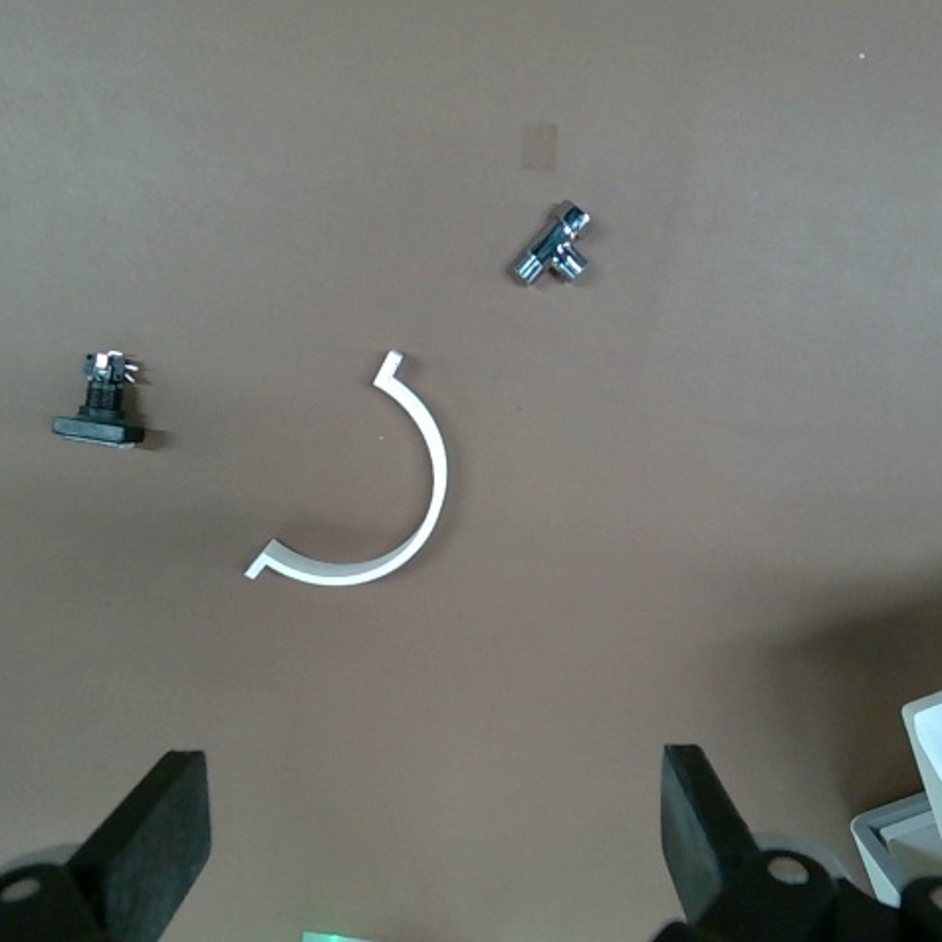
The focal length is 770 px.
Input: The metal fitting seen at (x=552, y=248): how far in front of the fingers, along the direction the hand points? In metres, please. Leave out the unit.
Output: 0.365
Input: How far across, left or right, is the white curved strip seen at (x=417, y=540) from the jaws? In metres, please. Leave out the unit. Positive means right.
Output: -0.042
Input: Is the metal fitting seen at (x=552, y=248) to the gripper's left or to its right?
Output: right
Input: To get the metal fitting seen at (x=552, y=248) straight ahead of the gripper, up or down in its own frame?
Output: up
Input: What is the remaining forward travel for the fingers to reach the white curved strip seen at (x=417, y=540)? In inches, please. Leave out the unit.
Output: 15.6
